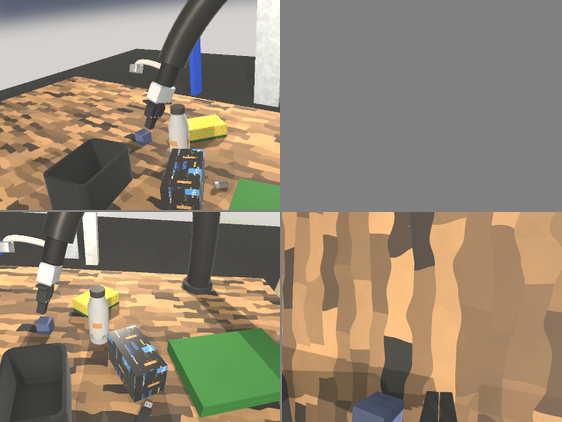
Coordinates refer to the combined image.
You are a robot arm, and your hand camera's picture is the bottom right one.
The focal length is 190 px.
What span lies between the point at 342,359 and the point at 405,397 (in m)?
0.075

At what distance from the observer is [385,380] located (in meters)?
0.173

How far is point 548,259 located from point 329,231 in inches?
7.57

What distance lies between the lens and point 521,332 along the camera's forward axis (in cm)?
12.6

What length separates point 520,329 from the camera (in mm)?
126

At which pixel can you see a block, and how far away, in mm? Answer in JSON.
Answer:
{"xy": [379, 409], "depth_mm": 149}

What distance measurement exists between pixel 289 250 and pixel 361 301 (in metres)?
0.114

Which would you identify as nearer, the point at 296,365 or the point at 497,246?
the point at 497,246

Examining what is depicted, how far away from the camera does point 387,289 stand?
0.553ft

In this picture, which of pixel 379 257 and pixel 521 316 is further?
pixel 379 257

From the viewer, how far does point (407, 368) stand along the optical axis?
0.163 m

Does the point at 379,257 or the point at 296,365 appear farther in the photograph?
the point at 296,365

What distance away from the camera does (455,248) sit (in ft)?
0.467

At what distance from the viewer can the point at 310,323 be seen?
8.27 inches

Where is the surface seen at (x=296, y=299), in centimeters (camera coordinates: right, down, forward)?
(-13.7, -1.9, 21.8)

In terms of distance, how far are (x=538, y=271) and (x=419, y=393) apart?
0.125m

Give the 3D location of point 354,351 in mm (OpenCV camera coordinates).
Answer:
(-64, 33, 186)

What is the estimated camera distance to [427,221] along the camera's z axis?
151mm
